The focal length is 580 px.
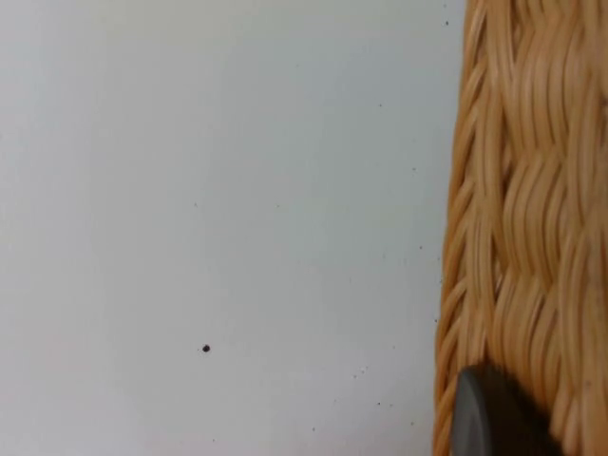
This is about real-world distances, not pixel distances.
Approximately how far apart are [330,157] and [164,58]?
0.201ft

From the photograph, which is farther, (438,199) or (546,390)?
(438,199)

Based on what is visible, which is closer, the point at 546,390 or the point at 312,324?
the point at 546,390

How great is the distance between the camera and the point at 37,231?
0.161 metres

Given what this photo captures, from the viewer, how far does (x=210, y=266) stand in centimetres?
18.0

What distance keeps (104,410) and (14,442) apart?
2.4 cm

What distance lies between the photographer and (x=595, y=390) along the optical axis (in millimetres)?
89

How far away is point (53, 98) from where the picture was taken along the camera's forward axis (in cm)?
16.4

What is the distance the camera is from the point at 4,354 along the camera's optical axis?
0.156 m

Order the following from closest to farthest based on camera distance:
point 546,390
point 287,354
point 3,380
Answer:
point 546,390 < point 3,380 < point 287,354

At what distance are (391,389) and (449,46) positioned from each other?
0.129m

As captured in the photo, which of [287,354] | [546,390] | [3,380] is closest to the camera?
[546,390]

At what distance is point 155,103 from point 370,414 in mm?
124

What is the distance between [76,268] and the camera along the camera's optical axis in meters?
0.164

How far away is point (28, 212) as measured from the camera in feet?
0.526

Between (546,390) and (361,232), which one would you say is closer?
(546,390)

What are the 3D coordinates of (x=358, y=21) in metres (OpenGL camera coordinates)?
(0.018, 0.076, -0.206)

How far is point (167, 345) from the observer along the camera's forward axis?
17.4 centimetres

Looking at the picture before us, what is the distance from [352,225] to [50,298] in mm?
97

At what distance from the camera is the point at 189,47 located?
0.181m

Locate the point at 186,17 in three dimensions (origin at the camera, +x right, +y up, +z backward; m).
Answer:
(-0.037, 0.068, -0.181)

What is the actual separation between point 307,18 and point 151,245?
93 millimetres

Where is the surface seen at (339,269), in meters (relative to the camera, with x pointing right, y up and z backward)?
(0.011, -0.011, -0.198)
